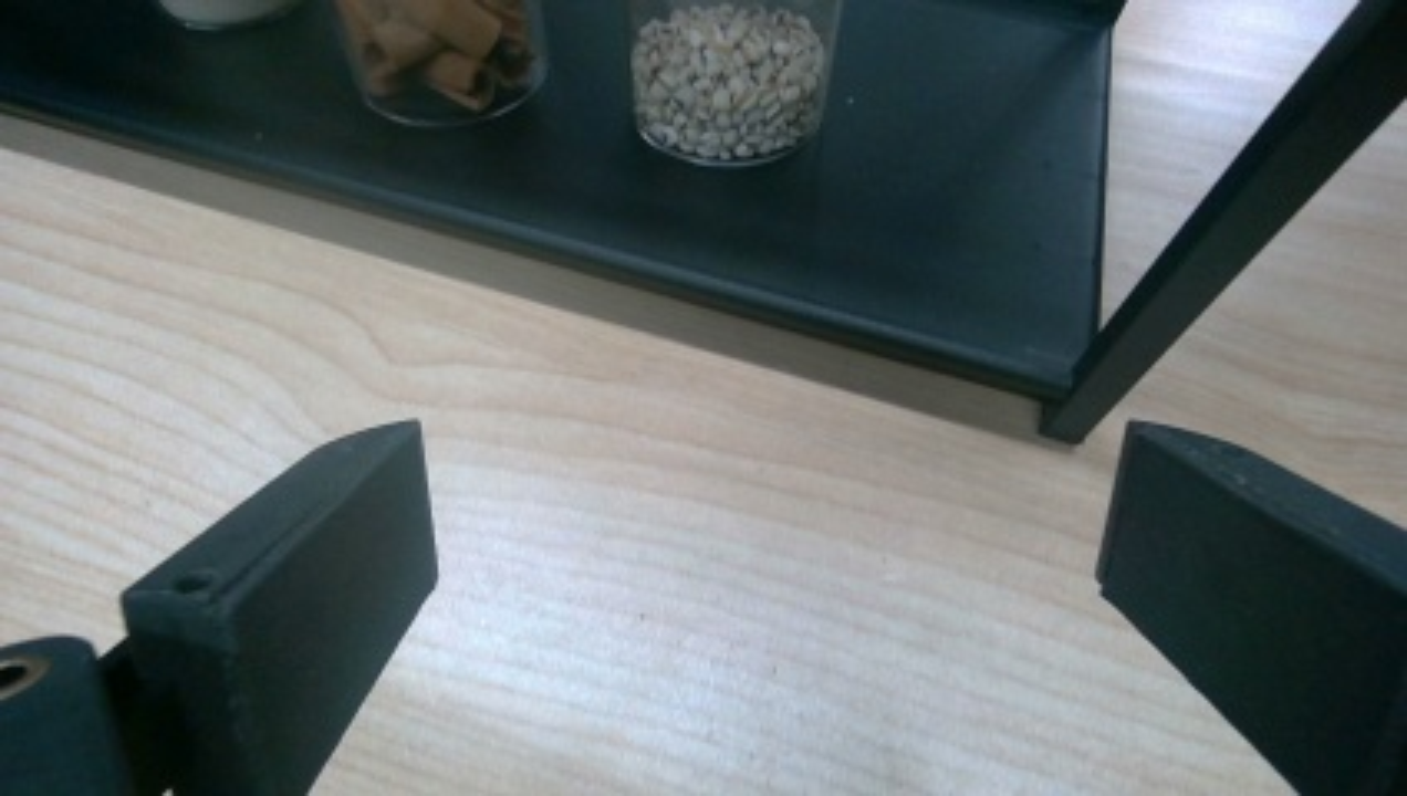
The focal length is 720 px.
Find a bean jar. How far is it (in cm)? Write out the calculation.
Location: (731, 77)
Opposite edges: (632, 82), (827, 82)
Size in pixels = 827 - 632 = 195 px
Physical size: about 5.9 cm
Distance = focal length * physical size / size in pixels = 720 * 5.9 / 195 = 21.8 cm
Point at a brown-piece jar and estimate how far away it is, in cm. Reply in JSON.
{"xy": [439, 58], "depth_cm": 21.8}
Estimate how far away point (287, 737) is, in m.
0.063
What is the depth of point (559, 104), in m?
0.241
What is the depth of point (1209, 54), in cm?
28.9
